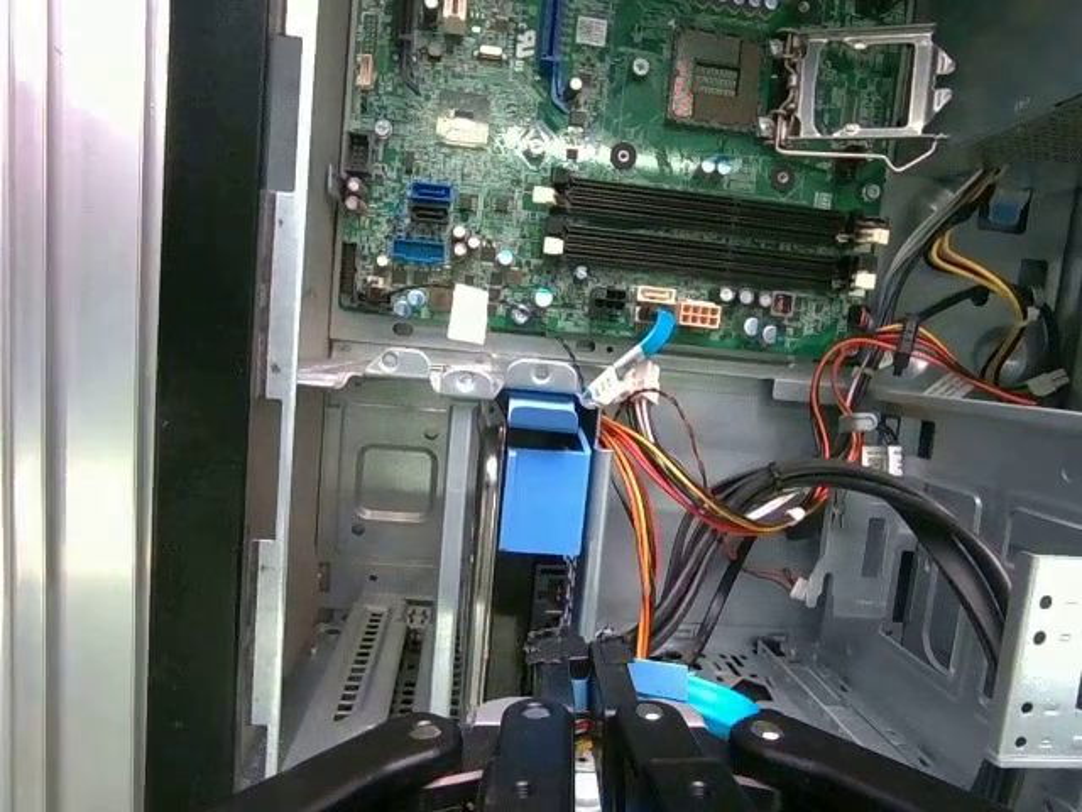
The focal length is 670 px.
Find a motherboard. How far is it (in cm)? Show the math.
Position in the image: (568, 159)
Endpoints: (343, 136), (883, 181)
Size in the image = √((883 - 343)² + (181 - 136)²) = 542 px
Physical size ≈ 25.0 cm
Depth = focal length · physical size / size in the image = 670 · 25.0 / 542 = 30.9 cm
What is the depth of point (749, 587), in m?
0.35
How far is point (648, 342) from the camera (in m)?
0.27
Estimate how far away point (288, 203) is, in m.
0.15
